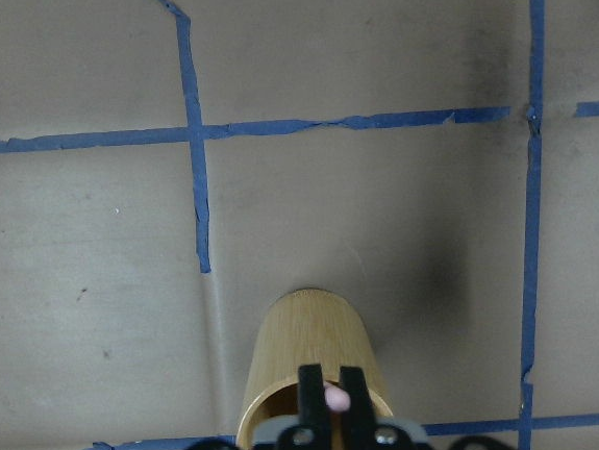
* **spatial distance point (199, 147) to point (274, 350) (centimeters):** 15.2
* **spatial distance point (492, 241) to point (157, 361) (centimeters):** 26.5
* **spatial distance point (440, 102) to point (249, 98) (centimeters):** 13.1
* **point (249, 98) camera range (centimeters):** 33.1
* **far object point (274, 350) vs point (492, 241):** point (492, 241)
